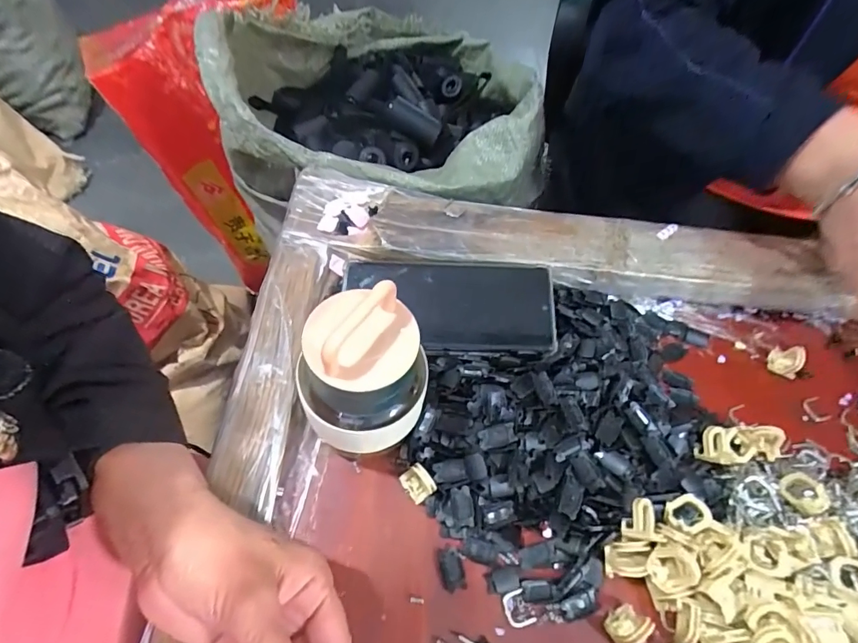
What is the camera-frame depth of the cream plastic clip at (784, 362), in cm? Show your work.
Edge pixels: (765, 361), (806, 361)
Real size parallel to the image plane: about 3.3 cm
Size in the image = 806 - 765 = 41 px
Focal length: about 450 px
Depth = focal length * real size / size in the image = 450 * 3.3 / 41 = 36.2 cm
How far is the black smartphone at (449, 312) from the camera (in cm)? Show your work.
Edge pixels: (342, 290), (552, 290)
Real size parallel to the image plane: about 16.3 cm
Size in the image = 552 - 342 = 210 px
Depth = focal length * real size / size in the image = 450 * 16.3 / 210 = 34.9 cm
